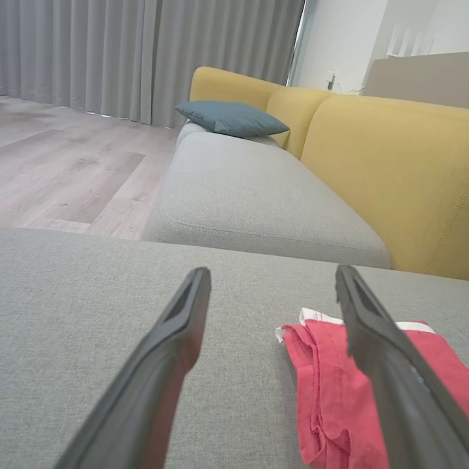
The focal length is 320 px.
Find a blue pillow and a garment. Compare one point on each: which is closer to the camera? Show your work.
Blue pillow: at (232, 118), depth ≈ 163.2 cm
Garment: at (323, 384), depth ≈ 21.2 cm
Compare the depths: 21.2 < 163.2
Closer: garment
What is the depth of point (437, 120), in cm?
76.4
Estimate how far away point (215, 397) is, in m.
0.24
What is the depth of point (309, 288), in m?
0.41
